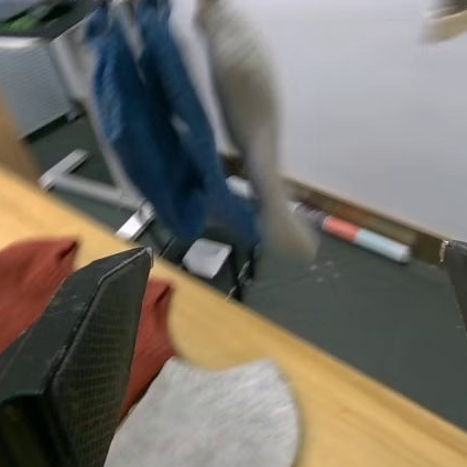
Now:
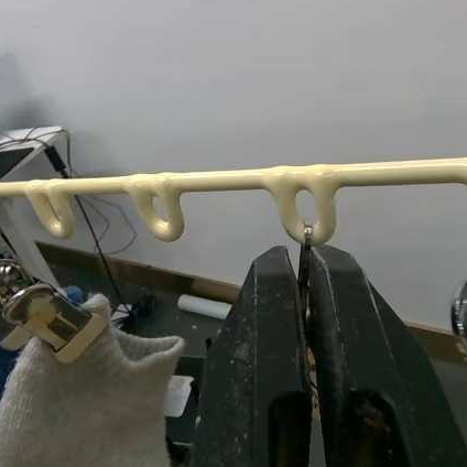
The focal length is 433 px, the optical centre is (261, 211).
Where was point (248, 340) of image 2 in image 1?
on the gripper
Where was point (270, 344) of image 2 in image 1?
on the gripper
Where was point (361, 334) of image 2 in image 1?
on the gripper
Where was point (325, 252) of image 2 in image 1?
on the gripper
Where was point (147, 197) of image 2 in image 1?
out of view
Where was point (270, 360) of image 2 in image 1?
on the gripper
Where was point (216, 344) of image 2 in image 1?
on the gripper
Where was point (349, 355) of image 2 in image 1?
on the gripper
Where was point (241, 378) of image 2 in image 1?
on the gripper
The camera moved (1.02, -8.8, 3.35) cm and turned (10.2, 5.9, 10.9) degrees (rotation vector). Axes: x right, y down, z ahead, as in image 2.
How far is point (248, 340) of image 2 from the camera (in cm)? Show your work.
In image 1: it moves with the camera, so can't triangulate
Depth by eye ≈ 6.6 cm
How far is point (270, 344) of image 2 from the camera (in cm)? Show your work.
In image 1: it moves with the camera, so can't triangulate
Depth by eye ≈ 6.5 cm
